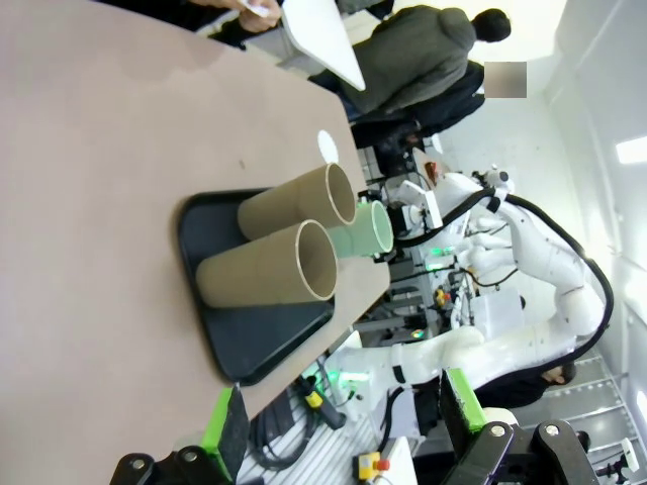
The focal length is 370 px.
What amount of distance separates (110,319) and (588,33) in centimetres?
450.6

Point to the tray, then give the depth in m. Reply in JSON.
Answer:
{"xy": [258, 334], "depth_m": 0.479}

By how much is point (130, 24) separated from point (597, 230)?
4638 millimetres

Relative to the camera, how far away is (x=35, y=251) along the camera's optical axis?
27.8 cm

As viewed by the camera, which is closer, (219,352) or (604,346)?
(219,352)

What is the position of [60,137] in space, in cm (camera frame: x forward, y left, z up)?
(31.7, 27.9, 12.2)

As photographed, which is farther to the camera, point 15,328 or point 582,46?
point 582,46

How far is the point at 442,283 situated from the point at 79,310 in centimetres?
240.7

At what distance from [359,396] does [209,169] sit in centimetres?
67.0

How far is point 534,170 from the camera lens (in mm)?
4101

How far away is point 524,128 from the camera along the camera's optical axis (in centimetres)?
413.1

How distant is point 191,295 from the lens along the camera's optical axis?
1.432 feet

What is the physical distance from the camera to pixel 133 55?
433mm

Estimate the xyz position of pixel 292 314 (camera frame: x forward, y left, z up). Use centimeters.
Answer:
(56.9, 3.8, -10.1)

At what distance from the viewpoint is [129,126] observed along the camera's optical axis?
0.42 m

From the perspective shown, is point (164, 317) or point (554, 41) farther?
point (554, 41)

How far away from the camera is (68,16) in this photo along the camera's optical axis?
12.42 inches

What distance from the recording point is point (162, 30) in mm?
494
